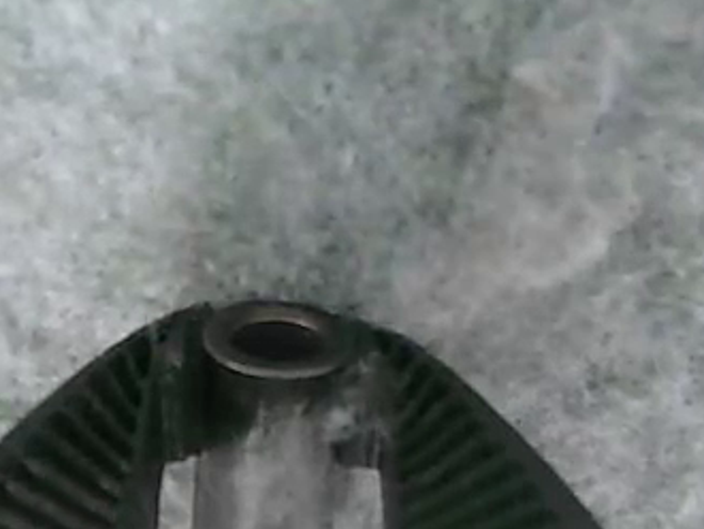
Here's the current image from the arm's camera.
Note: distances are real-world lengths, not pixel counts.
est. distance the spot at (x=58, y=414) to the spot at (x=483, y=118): 6 cm
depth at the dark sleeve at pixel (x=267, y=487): 11 cm
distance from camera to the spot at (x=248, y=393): 11 cm
